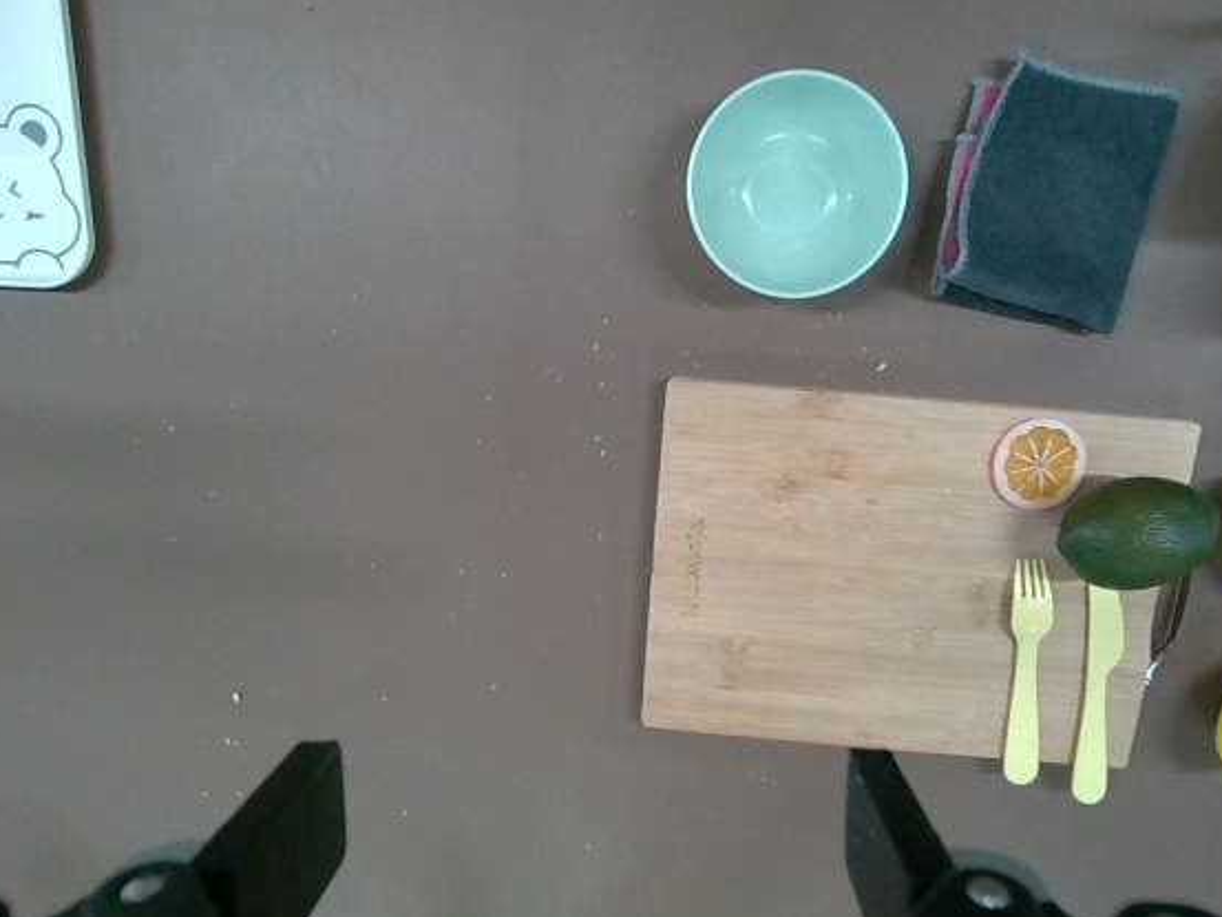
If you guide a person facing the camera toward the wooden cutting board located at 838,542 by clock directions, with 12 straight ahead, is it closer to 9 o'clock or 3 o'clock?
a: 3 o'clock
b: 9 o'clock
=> b
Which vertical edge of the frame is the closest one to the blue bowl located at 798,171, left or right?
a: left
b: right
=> b
